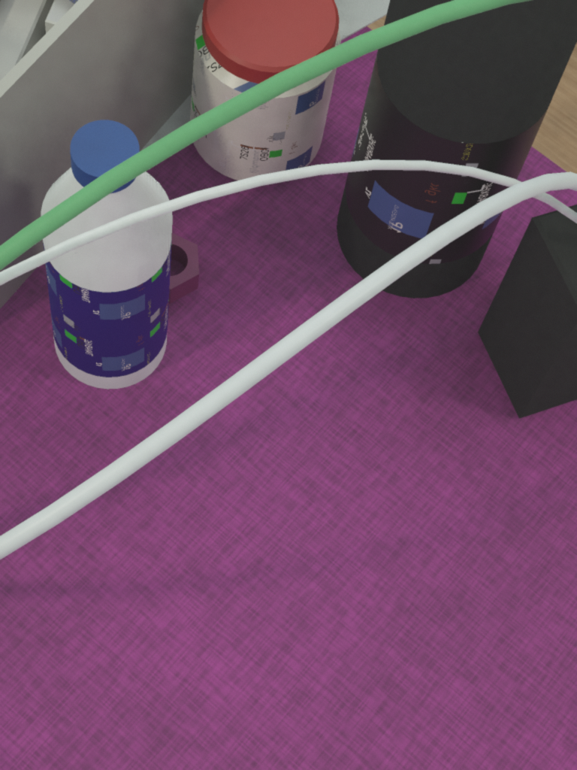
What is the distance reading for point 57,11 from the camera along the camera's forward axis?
0.841 m

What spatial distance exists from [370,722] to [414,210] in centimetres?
26.0

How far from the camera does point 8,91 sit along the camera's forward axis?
2.157 feet

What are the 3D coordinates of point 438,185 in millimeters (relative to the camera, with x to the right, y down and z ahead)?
(75, -99, 722)

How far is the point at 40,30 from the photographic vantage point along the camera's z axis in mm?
856

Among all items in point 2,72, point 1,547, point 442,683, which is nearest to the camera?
point 1,547

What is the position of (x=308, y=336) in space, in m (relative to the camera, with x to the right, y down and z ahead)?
(0.007, -0.017, 0.500)

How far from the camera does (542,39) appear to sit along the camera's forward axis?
0.622 metres

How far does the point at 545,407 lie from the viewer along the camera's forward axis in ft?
2.628

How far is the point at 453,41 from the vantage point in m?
0.628

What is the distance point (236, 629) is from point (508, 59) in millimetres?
311

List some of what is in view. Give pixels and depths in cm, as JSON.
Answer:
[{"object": "jar", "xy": [251, 57], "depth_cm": 75.2}]

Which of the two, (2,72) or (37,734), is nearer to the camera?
(37,734)

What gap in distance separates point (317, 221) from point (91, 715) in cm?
31.0

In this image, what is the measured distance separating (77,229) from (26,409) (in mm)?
151

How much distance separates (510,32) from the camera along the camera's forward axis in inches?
24.26

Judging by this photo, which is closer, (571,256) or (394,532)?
(571,256)

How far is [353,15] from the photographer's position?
90.7 centimetres
